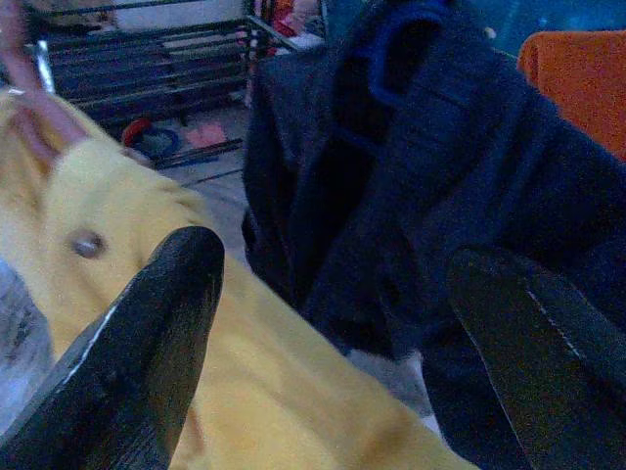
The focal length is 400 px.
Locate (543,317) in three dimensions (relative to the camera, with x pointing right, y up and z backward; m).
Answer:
(0.039, -0.015, -0.069)

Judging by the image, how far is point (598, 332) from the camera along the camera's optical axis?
0.210 ft

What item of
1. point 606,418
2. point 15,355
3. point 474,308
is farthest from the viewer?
point 15,355

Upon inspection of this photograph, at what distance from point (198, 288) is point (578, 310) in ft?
0.23

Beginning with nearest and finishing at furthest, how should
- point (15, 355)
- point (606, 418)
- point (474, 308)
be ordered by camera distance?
point (606, 418), point (474, 308), point (15, 355)

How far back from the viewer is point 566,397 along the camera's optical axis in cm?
6.4

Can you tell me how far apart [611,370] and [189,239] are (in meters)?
0.08

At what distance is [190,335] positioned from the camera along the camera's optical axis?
7.7 centimetres

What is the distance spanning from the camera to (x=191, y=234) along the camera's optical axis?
3.66 inches

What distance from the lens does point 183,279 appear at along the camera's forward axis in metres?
0.07

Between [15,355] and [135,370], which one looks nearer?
[135,370]

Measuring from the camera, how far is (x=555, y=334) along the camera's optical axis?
0.215ft

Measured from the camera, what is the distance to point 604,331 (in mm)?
64

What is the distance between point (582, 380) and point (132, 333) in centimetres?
7.0

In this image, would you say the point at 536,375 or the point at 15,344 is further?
the point at 15,344

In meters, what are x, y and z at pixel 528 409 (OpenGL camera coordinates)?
(0.039, -0.033, -0.072)

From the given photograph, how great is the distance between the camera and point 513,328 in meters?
0.08

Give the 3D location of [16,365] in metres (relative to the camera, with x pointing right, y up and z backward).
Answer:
(-0.637, -0.280, -0.830)

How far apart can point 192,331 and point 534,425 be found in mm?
66

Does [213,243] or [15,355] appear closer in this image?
[213,243]

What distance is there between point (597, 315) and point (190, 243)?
0.262ft

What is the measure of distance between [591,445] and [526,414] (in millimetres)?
13

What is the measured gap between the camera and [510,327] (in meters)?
0.08
